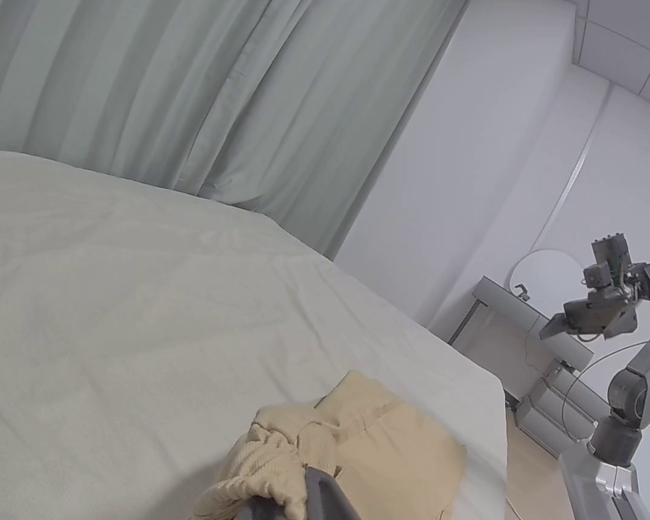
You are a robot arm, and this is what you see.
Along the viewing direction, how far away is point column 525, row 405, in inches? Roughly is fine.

~83 inches

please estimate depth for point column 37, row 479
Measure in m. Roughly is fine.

~0.13 meters

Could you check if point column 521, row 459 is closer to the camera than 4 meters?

yep

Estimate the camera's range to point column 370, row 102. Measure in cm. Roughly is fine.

~188 centimeters

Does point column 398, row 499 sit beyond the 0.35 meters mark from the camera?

nope

